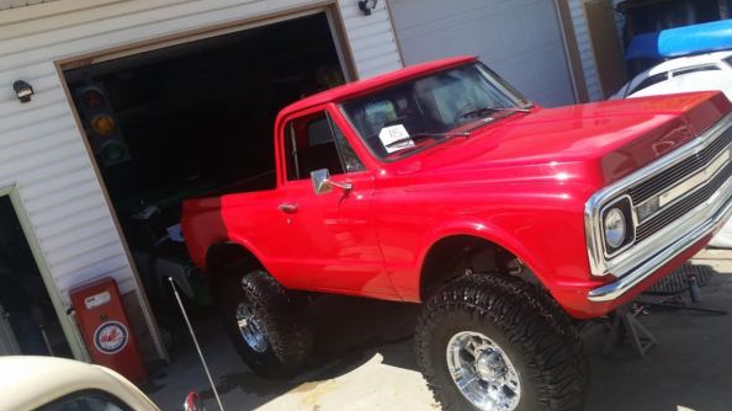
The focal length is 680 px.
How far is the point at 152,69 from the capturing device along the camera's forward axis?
1256cm

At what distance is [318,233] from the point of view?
15.2 ft

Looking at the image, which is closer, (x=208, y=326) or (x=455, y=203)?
(x=455, y=203)

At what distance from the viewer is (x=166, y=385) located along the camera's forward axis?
20.8ft

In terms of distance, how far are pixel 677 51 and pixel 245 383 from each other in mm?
7387

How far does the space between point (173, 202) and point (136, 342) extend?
3.44 m

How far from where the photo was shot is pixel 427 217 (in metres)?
3.76

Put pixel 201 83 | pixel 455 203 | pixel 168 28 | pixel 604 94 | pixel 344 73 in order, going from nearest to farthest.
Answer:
pixel 455 203 < pixel 168 28 < pixel 344 73 < pixel 604 94 < pixel 201 83

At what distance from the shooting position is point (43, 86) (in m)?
6.47

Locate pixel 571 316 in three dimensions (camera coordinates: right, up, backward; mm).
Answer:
(1071, -582, -3538)

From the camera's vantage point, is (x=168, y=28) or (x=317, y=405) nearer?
(x=317, y=405)

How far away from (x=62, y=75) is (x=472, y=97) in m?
4.19

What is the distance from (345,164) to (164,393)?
3104mm

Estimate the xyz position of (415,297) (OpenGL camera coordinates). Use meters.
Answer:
(0.30, -0.55, -4.10)

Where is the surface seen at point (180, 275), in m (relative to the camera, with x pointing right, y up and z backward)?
(-2.17, -0.81, -7.92)

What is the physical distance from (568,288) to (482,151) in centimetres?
103

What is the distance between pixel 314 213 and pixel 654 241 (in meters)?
2.19

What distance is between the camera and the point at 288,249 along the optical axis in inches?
197

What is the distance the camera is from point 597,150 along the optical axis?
3200mm

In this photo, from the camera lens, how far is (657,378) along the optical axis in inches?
158

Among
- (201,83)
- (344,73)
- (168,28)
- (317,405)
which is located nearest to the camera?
(317,405)

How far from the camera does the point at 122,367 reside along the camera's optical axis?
21.0 feet

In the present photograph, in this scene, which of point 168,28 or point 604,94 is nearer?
point 168,28
